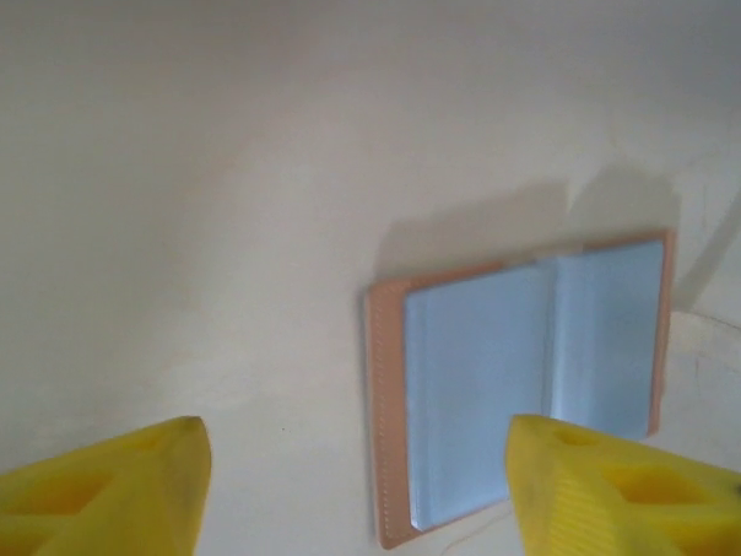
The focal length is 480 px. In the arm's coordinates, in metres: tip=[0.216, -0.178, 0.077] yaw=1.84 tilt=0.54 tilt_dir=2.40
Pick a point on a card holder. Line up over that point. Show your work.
Card holder: at (520, 384)
Spot straight below the gripper: (263, 343)
Offset right in the picture ~ 0.098 m
Offset up in the picture ~ -0.030 m
Picture right, in the arm's axes = (cos(yaw), sin(yaw)) = (cos(1.84), sin(1.84)) = (-0.266, 0.964)
Picture up, in the arm's axes = (-sin(yaw), cos(yaw)) = (-0.964, -0.266)
Move = offset right * picture right + offset up * picture up = 0.098 * (-0.266, 0.964) + (-0.030) * (-0.964, -0.266) = (0.003, 0.102) m
Target = tip + move = (0.216, -0.178) + (0.003, 0.102) = (0.219, -0.076) m
Distance to move = sqrt(0.003**2 + 0.102**2) = 0.102 m
Lined up before the move (within 0.02 m)? 0.102 >= 0.02, so no
